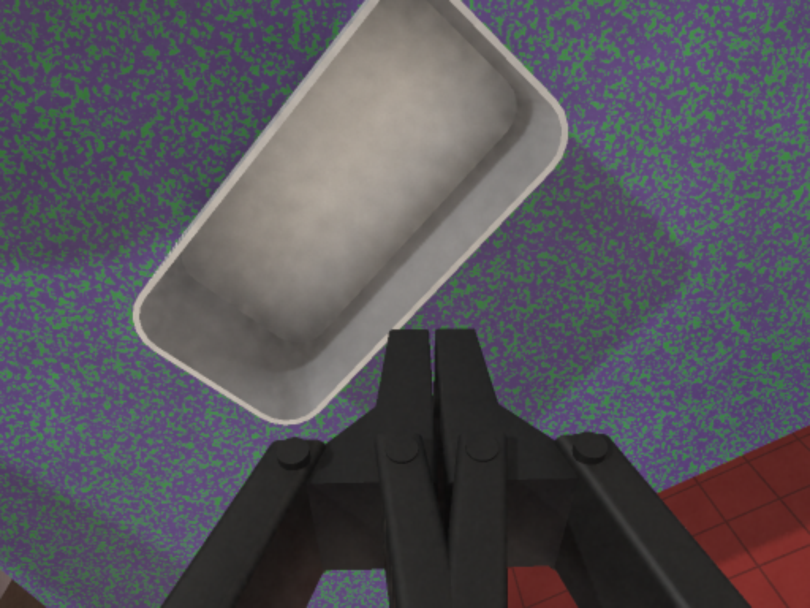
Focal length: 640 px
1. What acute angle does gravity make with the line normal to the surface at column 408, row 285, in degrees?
90 degrees.
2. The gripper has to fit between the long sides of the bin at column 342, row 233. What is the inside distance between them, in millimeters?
66 mm.
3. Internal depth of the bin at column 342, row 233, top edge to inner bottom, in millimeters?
55 mm.
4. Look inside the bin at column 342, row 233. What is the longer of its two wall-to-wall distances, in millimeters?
135 mm.
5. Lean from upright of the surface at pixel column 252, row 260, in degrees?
90 degrees.
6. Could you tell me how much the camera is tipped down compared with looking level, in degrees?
64 degrees.
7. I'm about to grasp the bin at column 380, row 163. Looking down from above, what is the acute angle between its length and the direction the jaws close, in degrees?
47 degrees.
